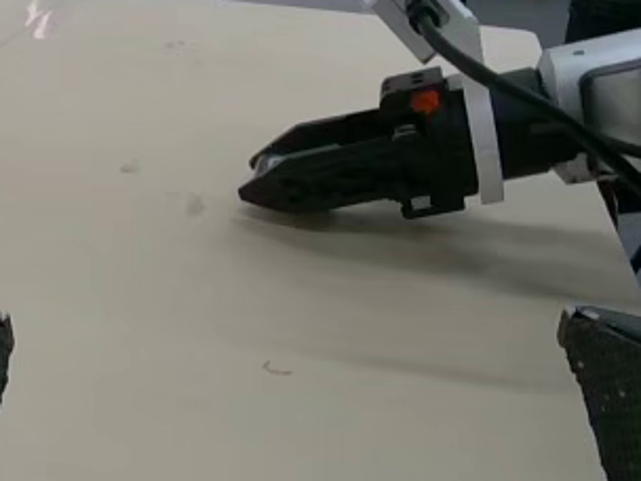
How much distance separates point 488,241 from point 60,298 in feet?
0.656

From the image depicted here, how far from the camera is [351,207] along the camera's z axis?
418mm

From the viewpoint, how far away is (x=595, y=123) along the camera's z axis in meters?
0.372

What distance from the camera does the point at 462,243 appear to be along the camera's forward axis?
399mm

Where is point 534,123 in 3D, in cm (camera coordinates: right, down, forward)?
(9.1, -5.0, 37.2)

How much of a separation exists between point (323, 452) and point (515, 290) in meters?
0.138

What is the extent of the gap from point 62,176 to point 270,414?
0.202 meters

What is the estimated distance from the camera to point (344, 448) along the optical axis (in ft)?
0.884

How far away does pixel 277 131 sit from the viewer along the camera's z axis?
493 millimetres

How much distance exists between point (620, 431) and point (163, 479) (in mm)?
179

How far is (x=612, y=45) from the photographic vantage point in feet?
1.254

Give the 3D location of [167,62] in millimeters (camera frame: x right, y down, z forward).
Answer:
(-109, -126, 588)

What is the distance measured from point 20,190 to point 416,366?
0.703 ft

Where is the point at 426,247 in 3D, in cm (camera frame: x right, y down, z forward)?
(4.8, 0.4, 39.2)

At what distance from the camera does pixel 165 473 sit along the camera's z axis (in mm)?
249

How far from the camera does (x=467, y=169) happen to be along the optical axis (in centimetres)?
37.7

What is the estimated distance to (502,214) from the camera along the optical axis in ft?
1.411
